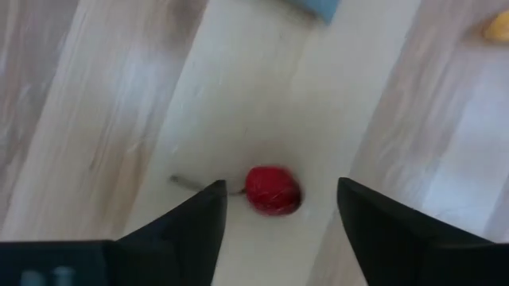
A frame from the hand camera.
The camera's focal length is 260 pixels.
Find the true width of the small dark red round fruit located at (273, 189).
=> around 0.023 m
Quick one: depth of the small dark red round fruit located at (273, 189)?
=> around 0.105 m
